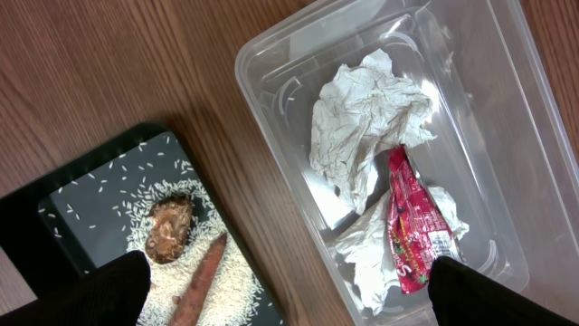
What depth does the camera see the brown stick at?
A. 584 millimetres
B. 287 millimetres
B. 287 millimetres
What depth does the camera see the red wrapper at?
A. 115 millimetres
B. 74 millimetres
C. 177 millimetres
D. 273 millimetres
D. 273 millimetres
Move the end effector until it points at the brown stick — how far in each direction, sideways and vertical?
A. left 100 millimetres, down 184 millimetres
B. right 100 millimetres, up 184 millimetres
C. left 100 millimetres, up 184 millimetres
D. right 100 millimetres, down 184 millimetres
A. left 100 millimetres, down 184 millimetres
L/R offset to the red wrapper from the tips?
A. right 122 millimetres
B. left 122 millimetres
A. right 122 millimetres
